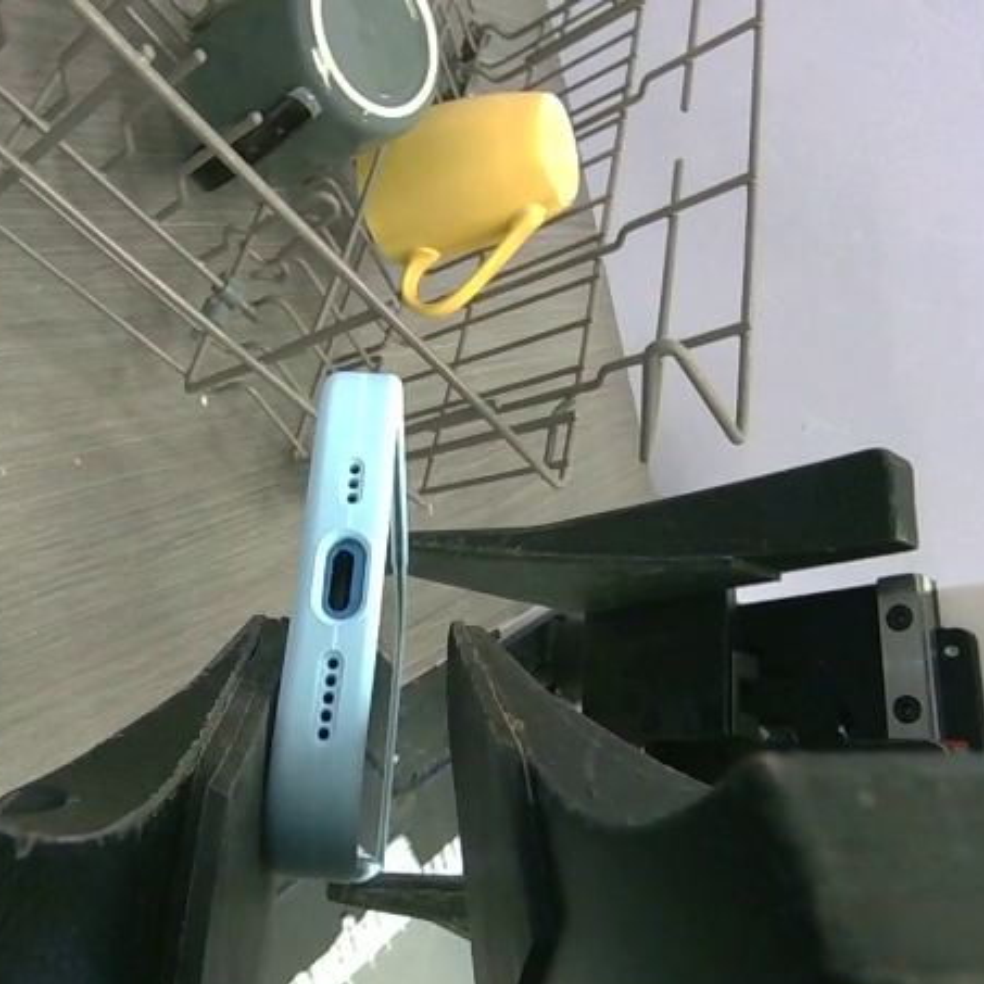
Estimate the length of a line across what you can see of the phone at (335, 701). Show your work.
Actual span ≈ 7.1 cm
Opposite edges: (320, 879), (365, 375)
Apparent span = sqrt((365 - 320)^2 + (879 - 375)^2) = 506 px
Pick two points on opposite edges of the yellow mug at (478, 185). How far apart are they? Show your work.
Actual span ≈ 11.9 cm
Opposite edges: (383, 252), (571, 122)
Apparent span = sqrt((571 - 383)^2 + (252 - 122)^2) = 229 px
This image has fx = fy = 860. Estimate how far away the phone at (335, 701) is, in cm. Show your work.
Distance = focal length * actual span / apparent span = 860 * 7.1 / 506 = 12.1 cm
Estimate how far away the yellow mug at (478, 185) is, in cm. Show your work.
Distance = focal length * actual span / apparent span = 860 * 11.9 / 229 = 44.7 cm
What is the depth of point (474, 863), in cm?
10.1
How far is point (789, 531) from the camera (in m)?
0.189
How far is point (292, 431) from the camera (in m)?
0.478
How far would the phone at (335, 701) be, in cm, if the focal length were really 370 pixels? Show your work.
Distance = focal length * actual span / apparent span = 370 * 7.1 / 506 = 5.2 cm
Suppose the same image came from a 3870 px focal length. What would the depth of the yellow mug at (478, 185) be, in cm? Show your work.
Distance = focal length * actual span / apparent span = 3870 * 11.9 / 229 = 201.1 cm
